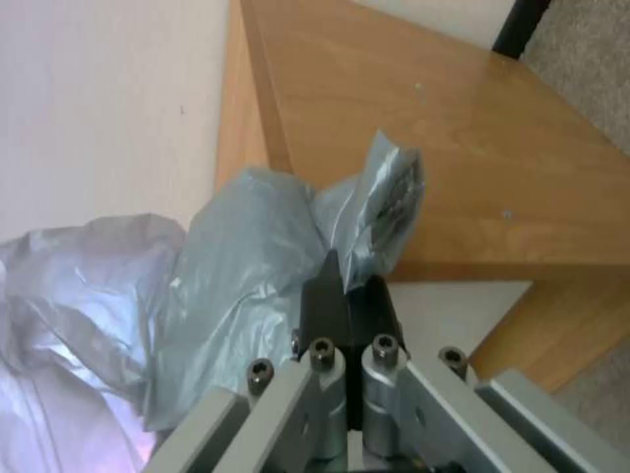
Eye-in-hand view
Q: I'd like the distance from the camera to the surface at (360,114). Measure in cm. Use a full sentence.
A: The z-distance from the camera to the surface at (360,114) is 23.0 centimeters.
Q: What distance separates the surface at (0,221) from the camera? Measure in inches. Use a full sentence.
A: The estimated depth of the surface at (0,221) from the camera is 17.6 inches.
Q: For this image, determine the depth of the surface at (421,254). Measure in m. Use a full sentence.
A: The estimated depth of the surface at (421,254) from the camera is 0.166 meters.
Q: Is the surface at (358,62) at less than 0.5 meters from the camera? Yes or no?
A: yes
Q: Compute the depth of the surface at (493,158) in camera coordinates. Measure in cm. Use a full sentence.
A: The surface at (493,158) is at a depth of 26.0 centimeters.
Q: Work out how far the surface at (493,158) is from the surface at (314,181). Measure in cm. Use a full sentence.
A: From the surface at (493,158) to the surface at (314,181) it is 17.5 centimeters.
